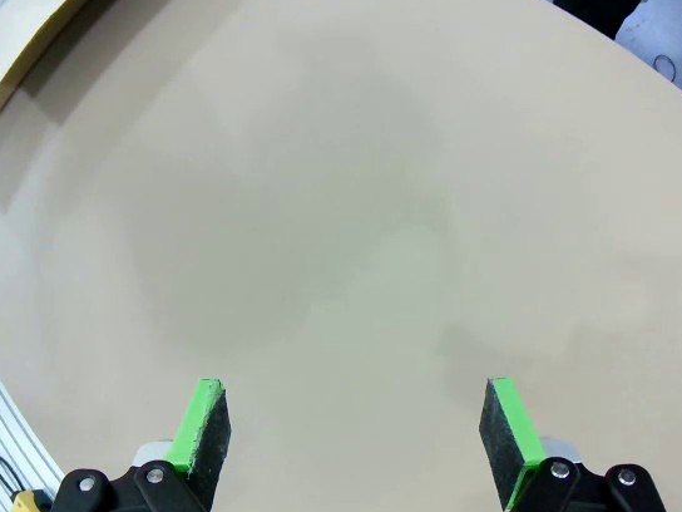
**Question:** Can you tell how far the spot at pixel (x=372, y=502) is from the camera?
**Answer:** approximately 10.7 in

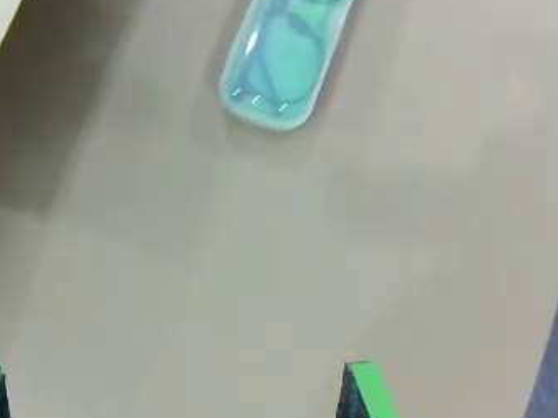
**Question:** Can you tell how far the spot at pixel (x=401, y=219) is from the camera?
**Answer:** approximately 14.9 in

